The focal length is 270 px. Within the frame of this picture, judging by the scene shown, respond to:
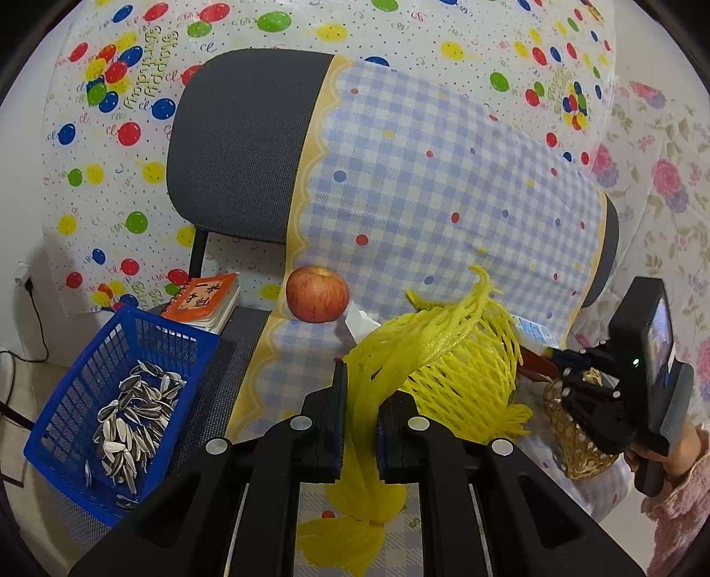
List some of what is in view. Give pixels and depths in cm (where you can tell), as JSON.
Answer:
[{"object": "apple", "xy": [316, 300], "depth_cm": 32.7}, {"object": "pale floor", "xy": [22, 400]}, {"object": "yellow foam net", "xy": [444, 364]}, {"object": "dark grey office chair", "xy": [242, 147], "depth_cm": 27.2}, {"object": "blue-and-white checked cloth", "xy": [444, 195], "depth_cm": 32.1}, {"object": "white sheet", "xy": [133, 133]}]

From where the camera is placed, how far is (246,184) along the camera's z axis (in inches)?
11.49

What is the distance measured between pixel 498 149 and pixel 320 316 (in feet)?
1.130

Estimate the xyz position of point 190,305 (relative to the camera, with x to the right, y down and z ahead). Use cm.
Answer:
(-19.3, 0.3, 27.4)

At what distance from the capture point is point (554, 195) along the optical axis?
0.353m

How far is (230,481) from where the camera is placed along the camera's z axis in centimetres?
5.5

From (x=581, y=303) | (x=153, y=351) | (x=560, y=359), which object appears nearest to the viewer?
(x=153, y=351)

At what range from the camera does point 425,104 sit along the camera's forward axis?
11.05 inches

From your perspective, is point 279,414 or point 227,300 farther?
point 227,300

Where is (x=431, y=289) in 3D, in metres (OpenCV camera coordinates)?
(0.109, -0.019, 0.394)

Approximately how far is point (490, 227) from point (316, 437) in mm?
377

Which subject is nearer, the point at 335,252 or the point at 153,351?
the point at 153,351

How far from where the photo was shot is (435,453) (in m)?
0.062

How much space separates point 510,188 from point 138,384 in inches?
19.92

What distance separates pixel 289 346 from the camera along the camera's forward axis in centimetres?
30.0

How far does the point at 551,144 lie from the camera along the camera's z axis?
1.535 feet

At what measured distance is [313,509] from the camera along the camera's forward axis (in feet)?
0.510

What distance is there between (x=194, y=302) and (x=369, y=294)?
0.776 ft
